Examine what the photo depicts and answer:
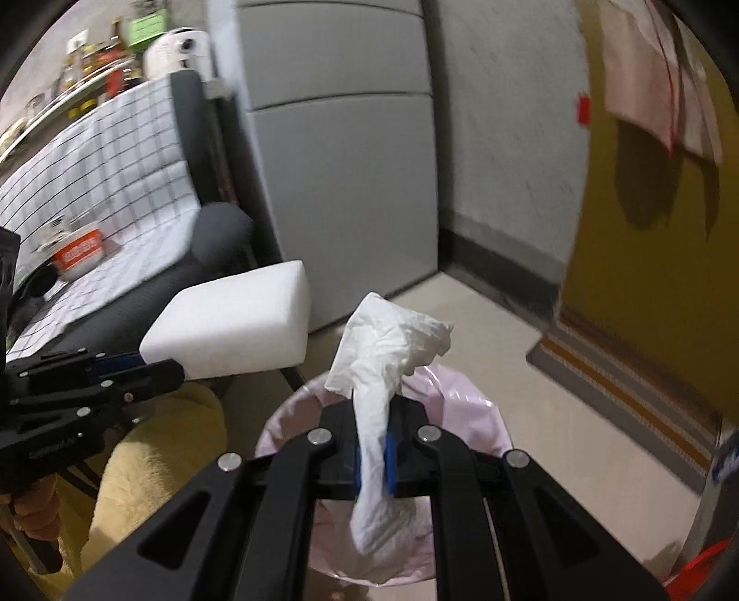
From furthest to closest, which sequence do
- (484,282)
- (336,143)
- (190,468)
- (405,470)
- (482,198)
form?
1. (484,282)
2. (482,198)
3. (336,143)
4. (190,468)
5. (405,470)

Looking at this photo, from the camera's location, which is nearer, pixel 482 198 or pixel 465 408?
pixel 465 408

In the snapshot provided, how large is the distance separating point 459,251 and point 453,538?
98.7 cm

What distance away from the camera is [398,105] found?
0.578 m

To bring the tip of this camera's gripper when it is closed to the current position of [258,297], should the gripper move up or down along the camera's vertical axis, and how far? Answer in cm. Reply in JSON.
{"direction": "up", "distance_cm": 4.5}

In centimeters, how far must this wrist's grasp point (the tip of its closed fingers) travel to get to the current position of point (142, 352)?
13.8

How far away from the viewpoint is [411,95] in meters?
0.582

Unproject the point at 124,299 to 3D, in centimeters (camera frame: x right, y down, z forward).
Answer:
(-22.2, -1.1, 18.9)

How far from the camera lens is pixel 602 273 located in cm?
49.9

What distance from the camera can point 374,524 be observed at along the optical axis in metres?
0.073

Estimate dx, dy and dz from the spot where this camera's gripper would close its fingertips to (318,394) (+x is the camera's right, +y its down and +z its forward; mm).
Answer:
(-63, 65, 208)

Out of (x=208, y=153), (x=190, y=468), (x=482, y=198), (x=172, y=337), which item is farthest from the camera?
(x=482, y=198)

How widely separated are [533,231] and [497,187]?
0.534ft

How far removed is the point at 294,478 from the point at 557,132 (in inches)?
30.63

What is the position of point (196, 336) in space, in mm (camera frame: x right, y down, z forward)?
(-91, 13, 130)

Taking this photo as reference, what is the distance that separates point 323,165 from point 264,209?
16.3 centimetres

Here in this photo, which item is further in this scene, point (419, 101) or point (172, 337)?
point (419, 101)

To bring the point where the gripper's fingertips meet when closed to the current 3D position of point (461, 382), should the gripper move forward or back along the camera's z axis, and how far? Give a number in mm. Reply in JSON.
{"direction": "forward", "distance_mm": 184}

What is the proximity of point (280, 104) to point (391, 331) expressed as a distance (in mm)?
577

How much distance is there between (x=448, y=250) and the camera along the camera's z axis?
985 mm

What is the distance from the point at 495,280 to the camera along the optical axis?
0.867 meters

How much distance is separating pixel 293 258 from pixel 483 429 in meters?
0.545

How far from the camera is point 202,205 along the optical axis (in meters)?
0.480

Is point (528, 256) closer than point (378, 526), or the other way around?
point (378, 526)

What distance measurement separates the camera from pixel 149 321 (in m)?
0.202

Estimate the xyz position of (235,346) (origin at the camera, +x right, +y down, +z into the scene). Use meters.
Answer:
(-0.067, 0.017, 0.132)

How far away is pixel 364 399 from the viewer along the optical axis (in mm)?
92
